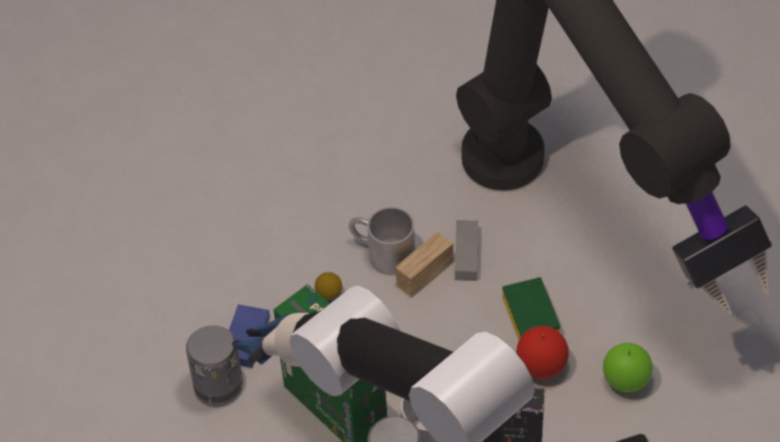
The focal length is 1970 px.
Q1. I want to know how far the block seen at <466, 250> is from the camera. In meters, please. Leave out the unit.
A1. 3.03

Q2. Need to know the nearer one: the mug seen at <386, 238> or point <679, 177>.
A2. point <679, 177>

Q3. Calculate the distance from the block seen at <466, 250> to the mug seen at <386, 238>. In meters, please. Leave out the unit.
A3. 0.13

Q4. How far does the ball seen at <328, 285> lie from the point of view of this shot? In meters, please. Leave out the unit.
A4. 2.98

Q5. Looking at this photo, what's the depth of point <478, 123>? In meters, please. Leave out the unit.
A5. 3.05

